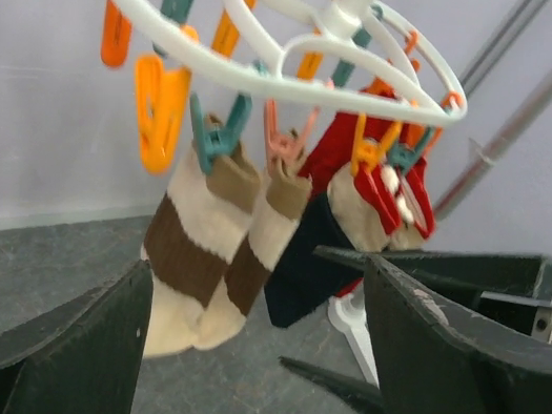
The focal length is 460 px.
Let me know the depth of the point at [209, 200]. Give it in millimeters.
272 millimeters or so.
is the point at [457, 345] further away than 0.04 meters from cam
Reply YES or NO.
YES
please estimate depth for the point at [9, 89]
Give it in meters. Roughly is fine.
Approximately 0.50 meters.
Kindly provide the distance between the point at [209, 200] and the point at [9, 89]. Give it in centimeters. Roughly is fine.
Best guess: 37 centimeters.
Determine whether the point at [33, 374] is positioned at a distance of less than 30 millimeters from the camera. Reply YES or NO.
NO
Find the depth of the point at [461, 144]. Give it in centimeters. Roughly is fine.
About 87 centimeters.
